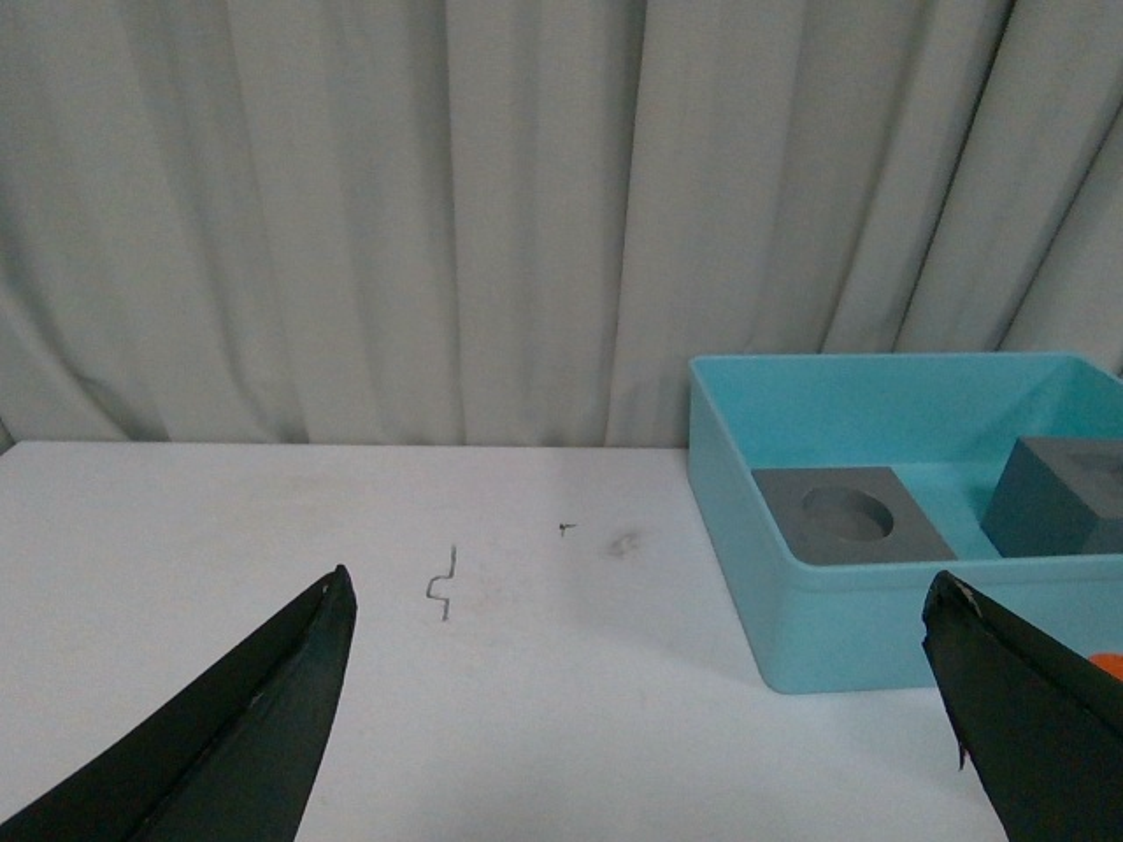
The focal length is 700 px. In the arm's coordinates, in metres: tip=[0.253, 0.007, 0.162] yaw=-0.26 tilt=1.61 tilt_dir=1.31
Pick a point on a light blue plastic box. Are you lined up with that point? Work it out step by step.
Light blue plastic box: at (804, 604)
Spot straight below the gripper: below the image
Error right in the image ≈ 0.120 m
Error up in the image ≈ 0.188 m
Image right, in the arm's axes = (cos(yaw), sin(yaw)) = (cos(-0.26), sin(-0.26)) = (0.966, -0.257)
Image up, in the arm's axes = (-sin(yaw), cos(yaw)) = (0.257, 0.966)
Move = error right × image right + error up × image up = 0.120 × (0.966, -0.257) + 0.188 × (0.257, 0.966) = (0.164, 0.151) m
Target = tip + move = (0.253, 0.007) + (0.164, 0.151) = (0.417, 0.158) m
Distance to move = √(0.164² + 0.151²) = 0.223 m
Lined up (within 0.02 m)? 0.223 ≥ 0.02, so no
